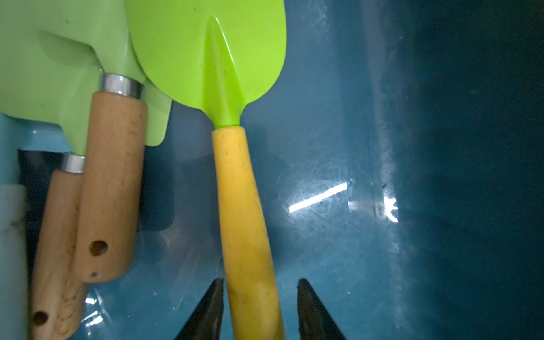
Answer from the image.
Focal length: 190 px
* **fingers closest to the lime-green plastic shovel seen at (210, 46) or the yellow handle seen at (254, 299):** yellow handle
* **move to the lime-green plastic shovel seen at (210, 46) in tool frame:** left 0.025 m, up 0.094 m, forward 0.039 m
